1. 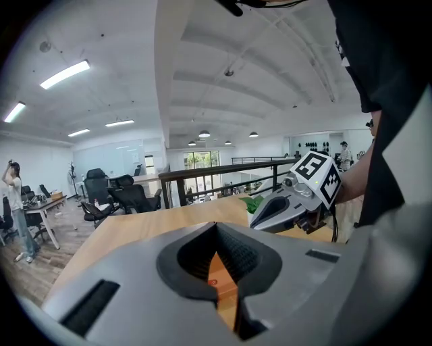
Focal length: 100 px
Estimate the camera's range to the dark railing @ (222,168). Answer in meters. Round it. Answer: It's 1.0 metres away.
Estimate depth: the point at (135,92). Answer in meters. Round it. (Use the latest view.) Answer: Depth: 2.4 metres.
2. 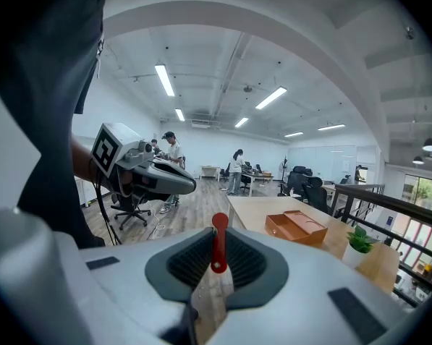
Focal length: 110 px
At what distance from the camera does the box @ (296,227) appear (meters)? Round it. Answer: It's about 0.5 metres away.
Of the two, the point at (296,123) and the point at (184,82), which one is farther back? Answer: The point at (296,123) sits farther back.
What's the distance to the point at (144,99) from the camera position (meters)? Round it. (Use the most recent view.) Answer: 3.3 metres.
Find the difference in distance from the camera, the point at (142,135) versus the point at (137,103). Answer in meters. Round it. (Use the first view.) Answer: Close to 1.3 metres.
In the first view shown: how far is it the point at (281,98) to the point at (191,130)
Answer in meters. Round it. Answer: roughly 5.5 metres
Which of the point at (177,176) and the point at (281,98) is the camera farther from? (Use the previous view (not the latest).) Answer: Looks like the point at (281,98).
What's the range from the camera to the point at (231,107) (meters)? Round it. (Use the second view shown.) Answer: That's 4.5 metres.
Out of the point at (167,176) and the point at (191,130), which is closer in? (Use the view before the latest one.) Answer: I'd say the point at (167,176).
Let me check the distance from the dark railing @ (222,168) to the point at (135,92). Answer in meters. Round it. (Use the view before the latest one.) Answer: About 4.2 metres apart.
